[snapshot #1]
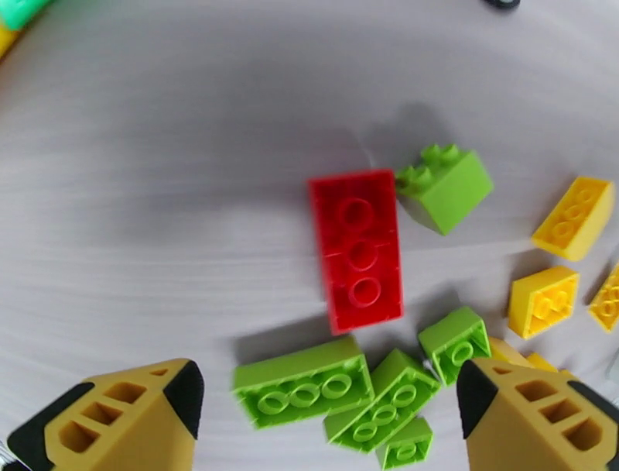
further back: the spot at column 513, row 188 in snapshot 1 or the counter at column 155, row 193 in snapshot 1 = the spot at column 513, row 188 in snapshot 1
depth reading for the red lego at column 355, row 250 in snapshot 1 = 12.3 centimeters
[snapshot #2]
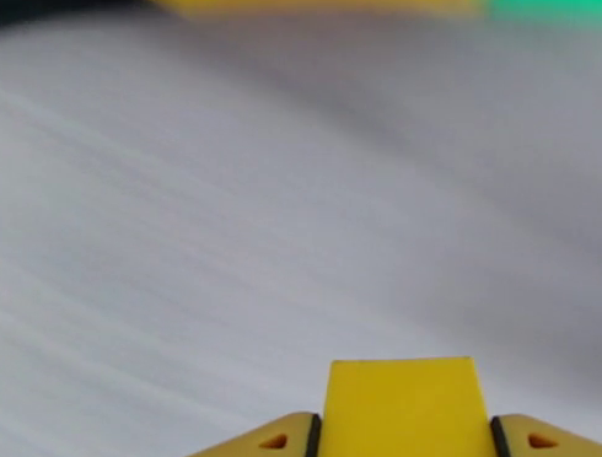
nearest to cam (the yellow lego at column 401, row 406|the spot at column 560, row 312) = the yellow lego at column 401, row 406
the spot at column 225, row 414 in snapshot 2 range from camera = 22.0 centimeters
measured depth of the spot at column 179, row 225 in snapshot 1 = 13.5 centimeters
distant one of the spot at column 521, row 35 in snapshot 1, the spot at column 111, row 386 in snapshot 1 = the spot at column 521, row 35 in snapshot 1
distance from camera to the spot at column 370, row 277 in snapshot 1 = 12.4 centimeters
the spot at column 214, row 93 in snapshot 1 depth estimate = 12.5 centimeters
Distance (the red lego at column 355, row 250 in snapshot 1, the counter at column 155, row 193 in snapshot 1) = 8.9 centimeters
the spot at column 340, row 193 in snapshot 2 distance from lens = 21.8 centimeters
